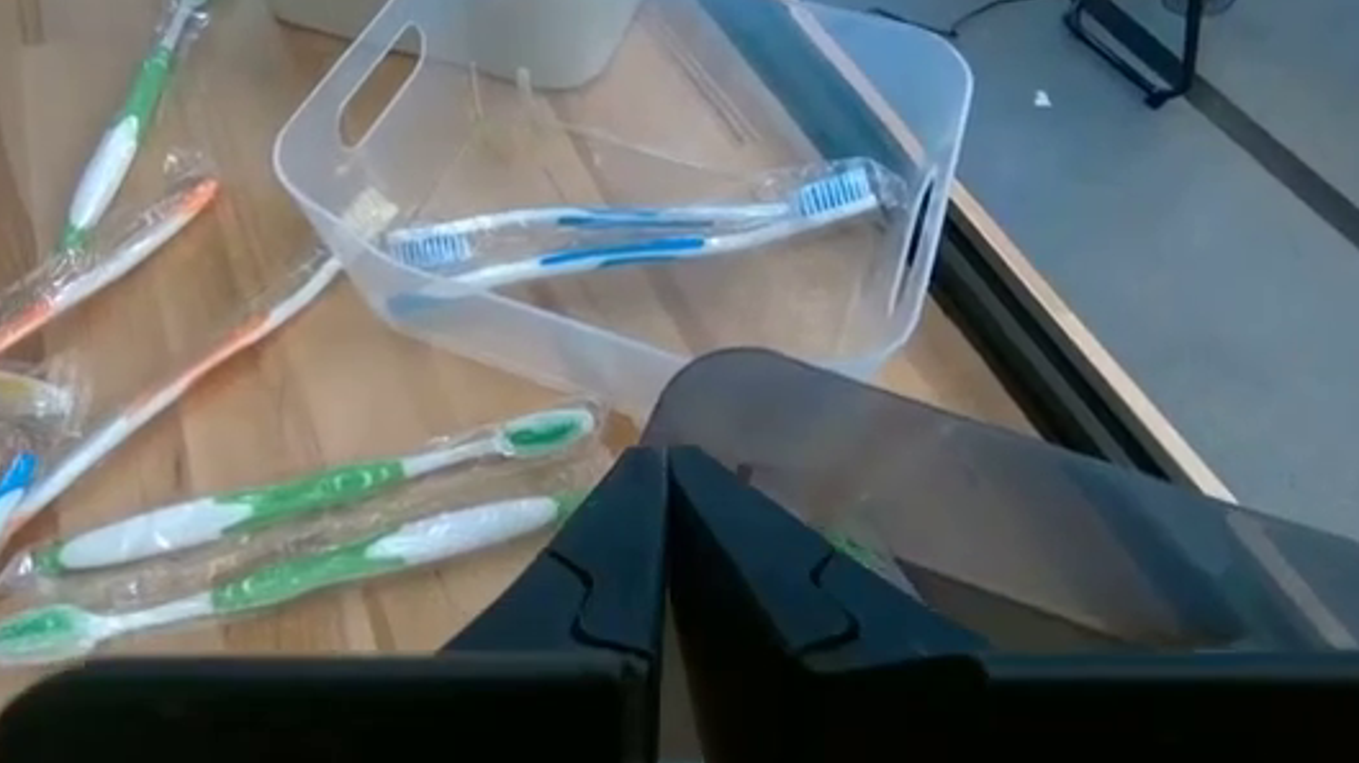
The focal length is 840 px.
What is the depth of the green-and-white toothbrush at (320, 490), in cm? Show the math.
True span ≈ 18.7 cm
Endpoints: (31, 564), (596, 421)
Span in pixels = √((596 - 31)² + (564 - 421)²) = 583 px
Depth = focal length × true span / span in pixels = 840 × 18.7 / 583 = 26.9 cm
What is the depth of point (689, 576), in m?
0.085
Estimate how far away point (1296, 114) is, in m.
1.535
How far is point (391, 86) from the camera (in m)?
0.379
